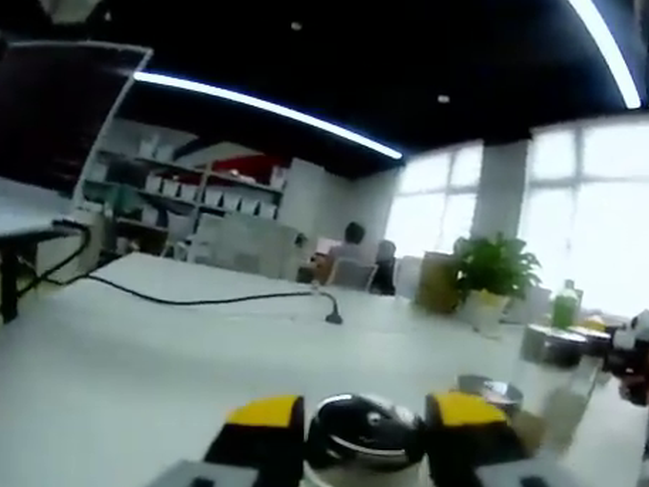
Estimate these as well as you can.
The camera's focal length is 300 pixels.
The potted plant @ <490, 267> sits 946 millimeters from the camera.
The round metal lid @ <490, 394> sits 130 millimeters from the camera.
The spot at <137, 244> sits 4244 millimeters from the camera.
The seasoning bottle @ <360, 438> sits 85 millimeters from the camera.
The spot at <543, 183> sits 2283 millimeters from the camera.
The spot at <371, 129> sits 4311 millimeters from the camera.
